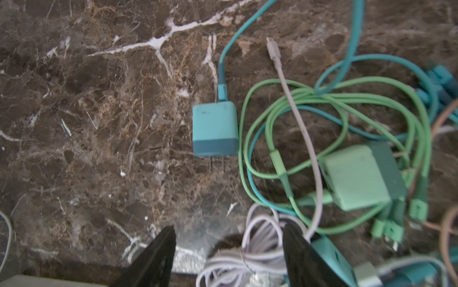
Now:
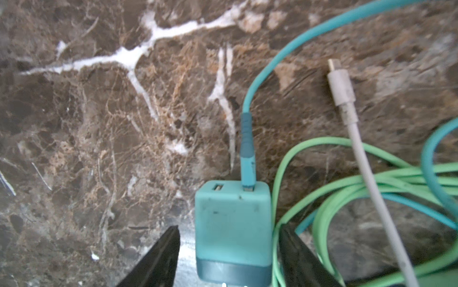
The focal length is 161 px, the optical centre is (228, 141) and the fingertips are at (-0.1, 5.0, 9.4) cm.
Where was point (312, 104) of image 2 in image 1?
[259, 62]
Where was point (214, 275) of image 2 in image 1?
[204, 150]
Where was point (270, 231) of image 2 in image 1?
[234, 121]
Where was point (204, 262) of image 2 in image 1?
[197, 143]
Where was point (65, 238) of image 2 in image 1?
[102, 163]
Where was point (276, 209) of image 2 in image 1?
[242, 125]
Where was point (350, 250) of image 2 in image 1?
[285, 146]
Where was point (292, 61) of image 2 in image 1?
[248, 40]
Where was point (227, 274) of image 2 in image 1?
[212, 147]
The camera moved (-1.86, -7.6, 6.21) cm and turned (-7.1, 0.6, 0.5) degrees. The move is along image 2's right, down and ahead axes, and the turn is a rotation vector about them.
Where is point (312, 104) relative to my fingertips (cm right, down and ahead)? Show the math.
Match in image 1: (259, 62)
Lens distortion: small, but non-square pixels can throw off triangulation
Depth by eye ≈ 9.2 cm
Right of the camera = (x − centre x) × depth / focal length = (312 − 228) × 9.2 / 161 = 4.8 cm
Down from the camera = (y − centre y) × depth / focal length = (104 − 141) × 9.2 / 161 = -2.1 cm
From the fingertips = (right, down, depth) − fingertips = (4.8, -2.1, 9.2) − (-0.1, 5.0, 9.4) = (4.9, -7.1, -0.2) cm
Would the fingertips close on that exact spot? no
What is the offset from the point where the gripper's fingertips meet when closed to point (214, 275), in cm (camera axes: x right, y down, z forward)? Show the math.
Match in image 1: (204, 150)
Lens distortion: small
With the camera's turn undone = (204, 150) rotated by (7.1, -0.6, -0.5) degrees = (202, 130)
Parallax in y = 130 − 275 = -145 px
Pixels from centre = 130 − 141 = -11 px
Depth = (focal length × move down − pixels from centre × move ahead) / parallax = (161 × (-7.6) − (-11) × 6.21) / (-145) = (-1223.6 − (-68.31)) / (-145) = -1155.29 / (-145) = 8.0 cm
Right of the camera ≈ -0.7 cm
Down from the camera ≈ 6.3 cm
From the fingertips = (right, down, depth) − fingertips = (-0.7, 6.3, 8.0) − (-0.1, 5.0, 9.4) = (-0.6, 1.3, -1.4) cm
Would the fingertips close on that exact spot? yes
